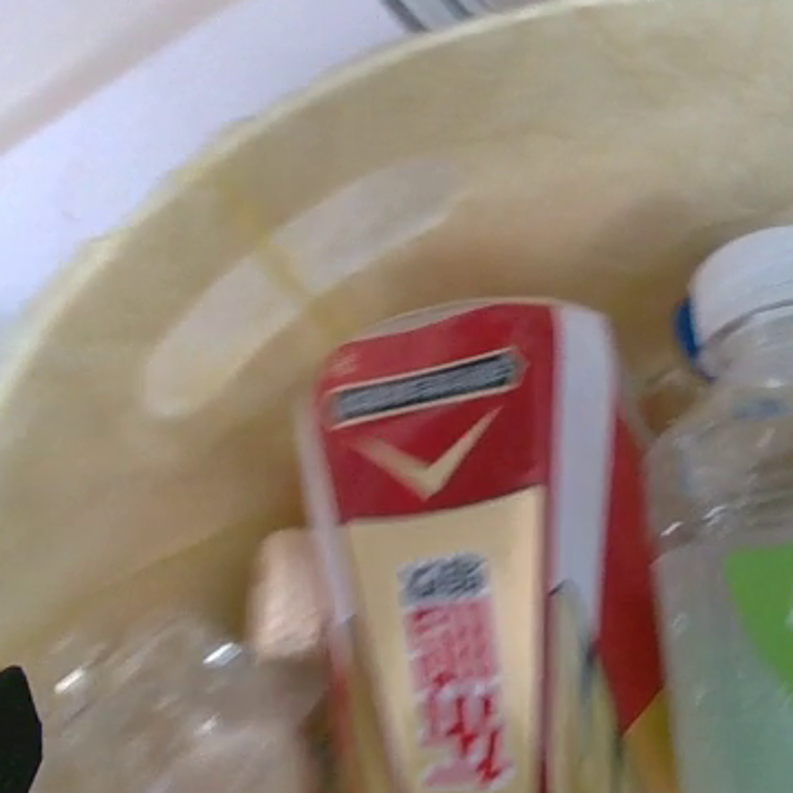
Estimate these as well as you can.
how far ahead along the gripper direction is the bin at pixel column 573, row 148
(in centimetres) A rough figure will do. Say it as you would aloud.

Thirteen centimetres

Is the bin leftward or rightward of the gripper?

Right

